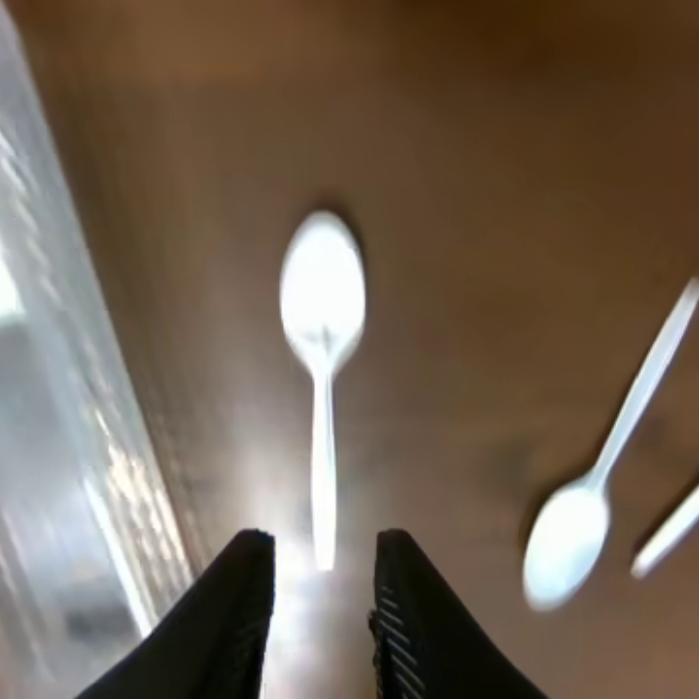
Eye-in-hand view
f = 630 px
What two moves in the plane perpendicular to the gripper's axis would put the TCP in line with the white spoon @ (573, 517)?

12 cm right, then 13 cm down.

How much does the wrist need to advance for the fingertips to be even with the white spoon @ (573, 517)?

17 cm.

